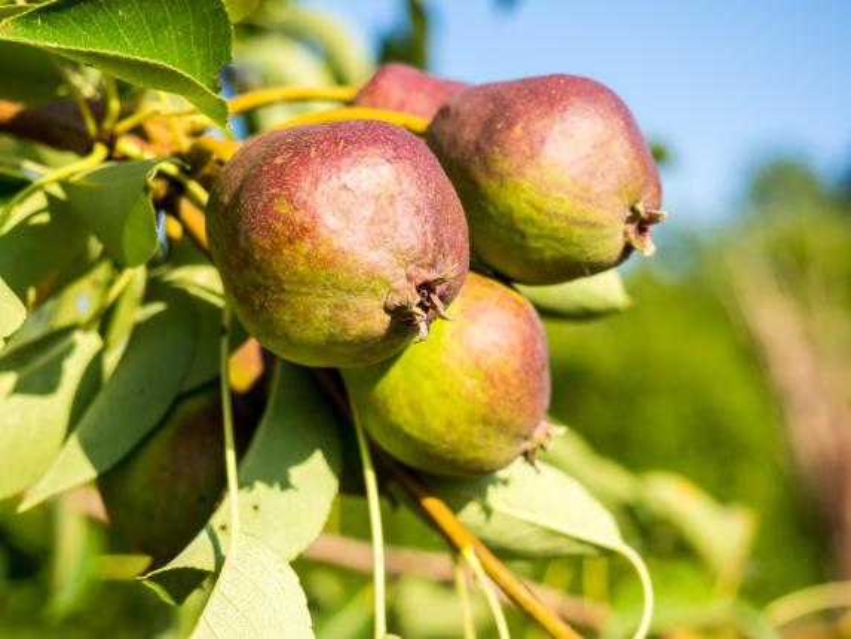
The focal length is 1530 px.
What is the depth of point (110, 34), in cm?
28.9
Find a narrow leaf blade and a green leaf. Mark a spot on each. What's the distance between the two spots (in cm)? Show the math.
Narrow leaf blade: pixel (126, 400), depth ~ 34.9 cm
Green leaf: pixel (271, 485), depth ~ 33.2 cm
Offset across the image ~ 3.9 cm
Depth offset = 34.9 - 33.2 = 1.7 cm
Total distance = sqrt(offset across the image**2 + depth offset**2) = sqrt(3.9**2 + 1.7**2) = 4.3 cm
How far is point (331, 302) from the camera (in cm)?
28.4
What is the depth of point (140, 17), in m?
0.291
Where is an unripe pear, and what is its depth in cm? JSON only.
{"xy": [337, 239], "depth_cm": 28.2}
